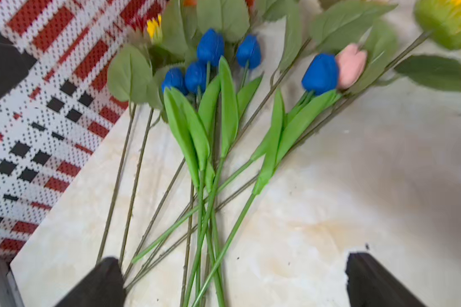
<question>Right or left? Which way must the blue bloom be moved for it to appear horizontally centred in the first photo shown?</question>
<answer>left</answer>
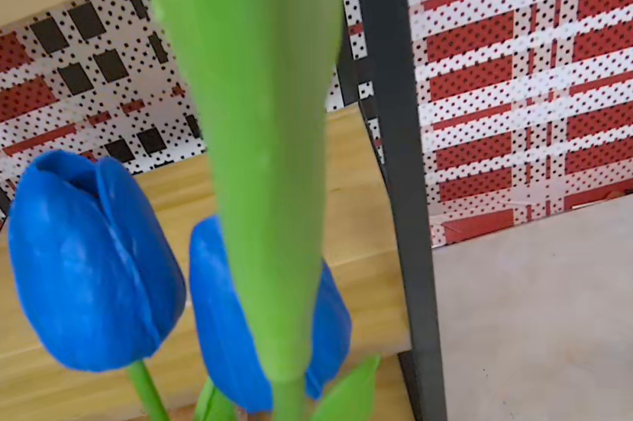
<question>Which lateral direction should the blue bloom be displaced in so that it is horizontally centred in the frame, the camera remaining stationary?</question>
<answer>right</answer>
